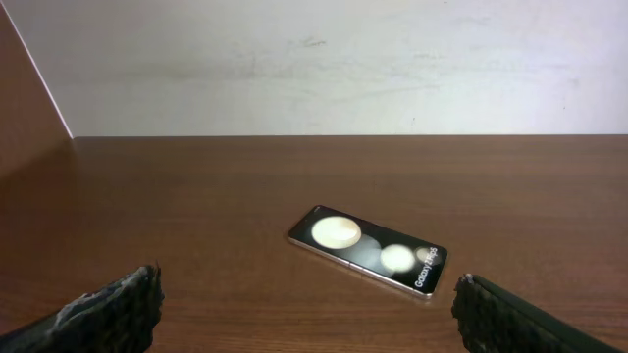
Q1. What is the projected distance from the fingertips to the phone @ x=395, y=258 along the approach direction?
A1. 19.5 cm

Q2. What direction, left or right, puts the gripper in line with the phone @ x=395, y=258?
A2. Right

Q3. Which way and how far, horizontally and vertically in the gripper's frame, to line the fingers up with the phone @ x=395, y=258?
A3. Right: 8.7 cm, down: 15.4 cm

